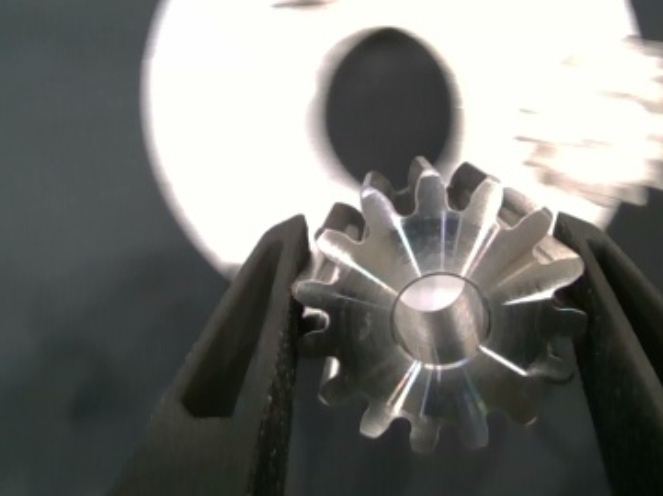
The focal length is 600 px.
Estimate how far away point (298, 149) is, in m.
0.18
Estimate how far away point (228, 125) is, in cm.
18.3
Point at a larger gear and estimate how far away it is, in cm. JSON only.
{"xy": [436, 276], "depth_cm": 9.8}
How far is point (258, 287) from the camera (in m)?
0.10
